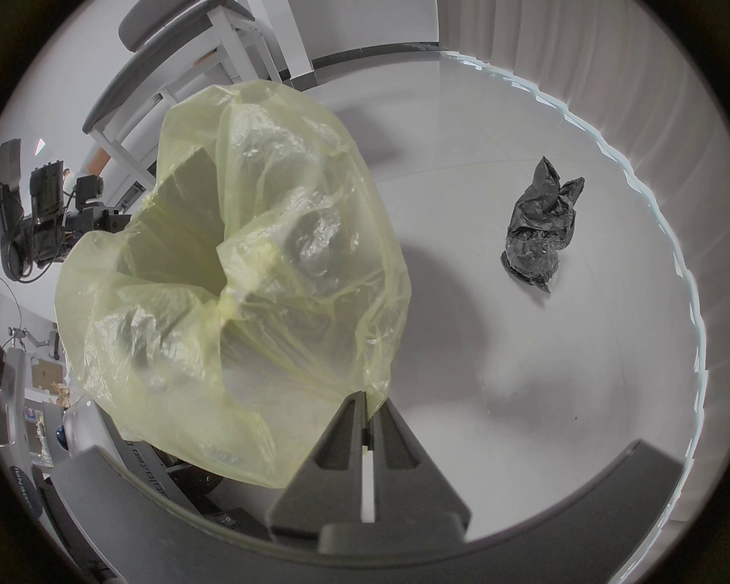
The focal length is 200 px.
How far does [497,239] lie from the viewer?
29.7cm

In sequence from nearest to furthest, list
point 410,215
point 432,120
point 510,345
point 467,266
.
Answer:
point 510,345, point 467,266, point 410,215, point 432,120

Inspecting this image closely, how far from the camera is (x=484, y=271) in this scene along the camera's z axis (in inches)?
11.17

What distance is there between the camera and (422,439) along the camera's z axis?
22.4 centimetres

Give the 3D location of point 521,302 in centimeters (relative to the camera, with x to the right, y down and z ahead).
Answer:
(24.5, 1.6, 25.7)

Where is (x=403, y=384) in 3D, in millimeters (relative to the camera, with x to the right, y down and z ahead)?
(54, 126, 254)

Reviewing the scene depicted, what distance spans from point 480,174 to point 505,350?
1.181ft

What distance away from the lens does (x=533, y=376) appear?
0.720 ft

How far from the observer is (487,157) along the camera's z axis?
0.37m

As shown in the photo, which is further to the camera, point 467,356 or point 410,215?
point 410,215

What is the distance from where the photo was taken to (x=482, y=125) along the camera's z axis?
0.42m

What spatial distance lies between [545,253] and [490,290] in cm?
10.8

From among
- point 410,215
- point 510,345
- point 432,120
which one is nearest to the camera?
point 510,345

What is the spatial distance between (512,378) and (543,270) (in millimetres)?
154

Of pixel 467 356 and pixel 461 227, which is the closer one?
pixel 467 356

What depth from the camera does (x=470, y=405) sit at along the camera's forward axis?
227 mm

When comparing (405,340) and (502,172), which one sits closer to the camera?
(405,340)

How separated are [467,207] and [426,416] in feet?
1.18

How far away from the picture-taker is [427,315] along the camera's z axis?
279mm

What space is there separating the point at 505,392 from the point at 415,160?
1.582ft

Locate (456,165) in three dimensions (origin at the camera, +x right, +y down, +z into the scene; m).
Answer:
(0.205, -0.282, 0.370)

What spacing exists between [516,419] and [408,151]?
571mm

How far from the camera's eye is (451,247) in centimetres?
30.7
